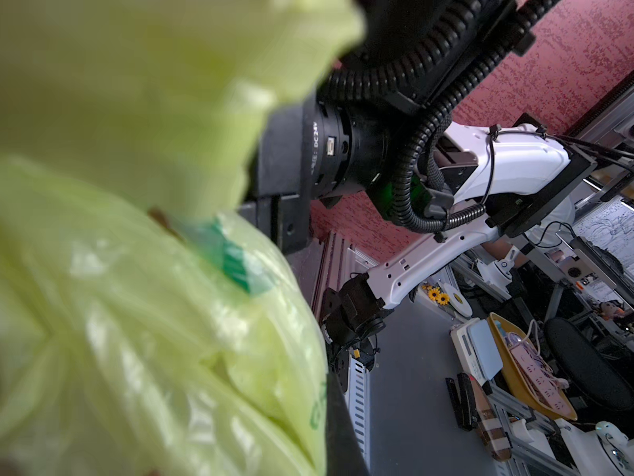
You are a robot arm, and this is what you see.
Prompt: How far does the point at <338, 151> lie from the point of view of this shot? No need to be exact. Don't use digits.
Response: five inches

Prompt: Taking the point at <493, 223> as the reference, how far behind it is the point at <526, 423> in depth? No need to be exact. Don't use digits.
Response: thirteen inches

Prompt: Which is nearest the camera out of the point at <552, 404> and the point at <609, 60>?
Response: the point at <609, 60>

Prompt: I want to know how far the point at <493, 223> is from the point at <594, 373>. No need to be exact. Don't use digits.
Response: forty-five inches

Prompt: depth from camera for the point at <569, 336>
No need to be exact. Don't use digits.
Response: forty-three inches

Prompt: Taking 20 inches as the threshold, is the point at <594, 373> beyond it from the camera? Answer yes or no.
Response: yes

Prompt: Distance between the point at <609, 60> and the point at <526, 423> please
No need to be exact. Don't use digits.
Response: thirty-one inches

